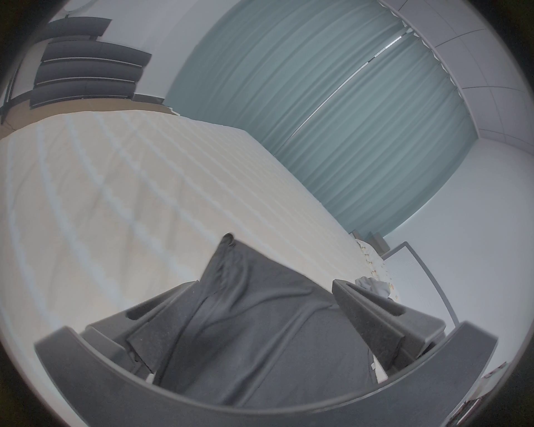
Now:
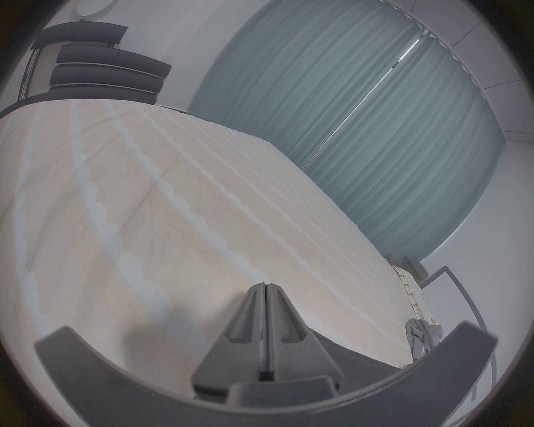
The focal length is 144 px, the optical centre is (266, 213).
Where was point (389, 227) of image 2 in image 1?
[353, 206]
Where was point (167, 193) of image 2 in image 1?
[189, 182]
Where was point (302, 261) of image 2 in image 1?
[262, 218]
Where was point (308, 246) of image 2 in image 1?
[267, 211]
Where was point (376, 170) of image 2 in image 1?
[342, 155]
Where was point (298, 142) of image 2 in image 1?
[272, 129]
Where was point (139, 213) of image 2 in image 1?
[181, 193]
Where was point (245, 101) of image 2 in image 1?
[223, 89]
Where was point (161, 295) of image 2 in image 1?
[199, 224]
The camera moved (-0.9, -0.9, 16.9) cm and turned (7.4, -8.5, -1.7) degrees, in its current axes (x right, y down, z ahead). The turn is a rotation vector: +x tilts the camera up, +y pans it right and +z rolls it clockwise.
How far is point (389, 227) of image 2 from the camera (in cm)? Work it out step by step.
Same point in image 1: (353, 206)
Lens distortion: too large to triangulate
Depth by eye: about 116.9 cm
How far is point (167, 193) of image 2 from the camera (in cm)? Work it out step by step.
Same point in image 1: (189, 182)
Lens distortion: too large to triangulate
Depth by eye: about 13.9 cm
